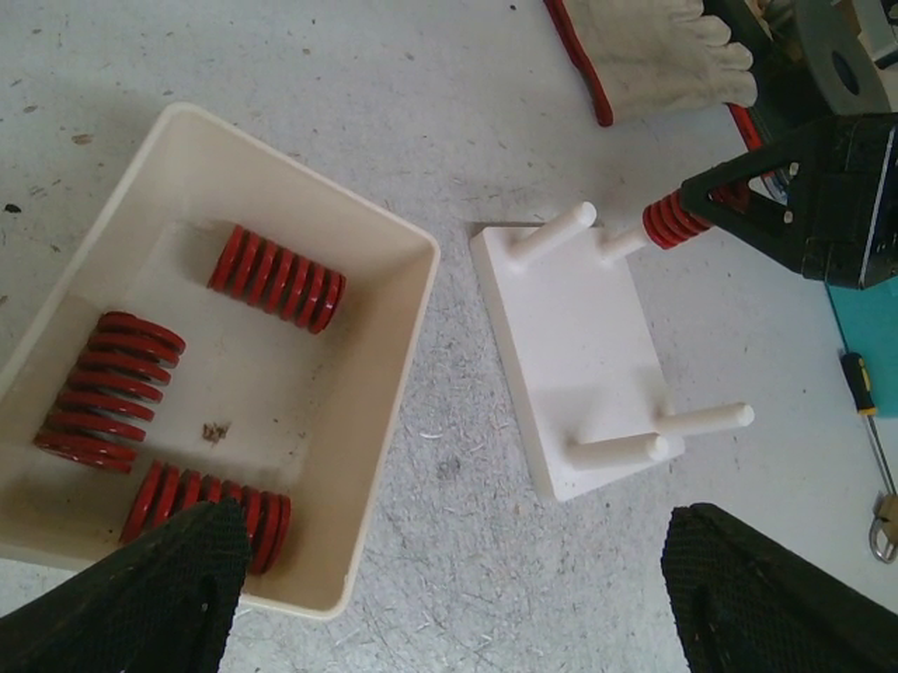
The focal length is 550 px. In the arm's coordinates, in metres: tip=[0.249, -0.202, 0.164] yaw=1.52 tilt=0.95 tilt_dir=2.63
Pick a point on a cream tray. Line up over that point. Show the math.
Cream tray: pixel (226, 379)
Where the gripper would land: (275, 545)
Gap right in the image ≈ -0.021 m
Gap up in the image ≈ 0.066 m
Image right, in the arm's axes = (cos(yaw), sin(yaw)) = (cos(1.52), sin(1.52)) = (0.051, 0.999)
Image up, in the arm's axes = (-sin(yaw), cos(yaw)) = (-0.999, 0.051)
Move = gap right × image right + gap up × image up = -0.021 × (0.051, 0.999) + 0.066 × (-0.999, 0.051) = (-0.067, -0.018) m
New position = tip + move = (0.249, -0.202) + (-0.067, -0.018) = (0.182, -0.220) m
Distance to move = √((-0.067)² + (-0.018)²) = 0.069 m
Already lined up (within 0.02 m)? 0.069 ≥ 0.02, so no
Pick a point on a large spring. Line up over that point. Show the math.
Large spring: pixel (674, 219)
Where the gripper would land: (275, 545)
Gap right in the image ≈ 0.188 m
Gap up in the image ≈ 0.174 m
Image right, in the arm's axes = (cos(yaw), sin(yaw)) = (cos(1.52), sin(1.52)) = (0.051, 0.999)
Image up, in the arm's axes = (-sin(yaw), cos(yaw)) = (-0.999, 0.051)
Move = gap right × image right + gap up × image up = 0.188 × (0.051, 0.999) + 0.174 × (-0.999, 0.051) = (-0.164, 0.197) m
New position = tip + move = (0.249, -0.202) + (-0.164, 0.197) = (0.085, -0.005) m
Distance to move = √((-0.164)² + 0.197²) = 0.256 m
Already lined up (within 0.02 m)? 0.256 ≥ 0.02, so no
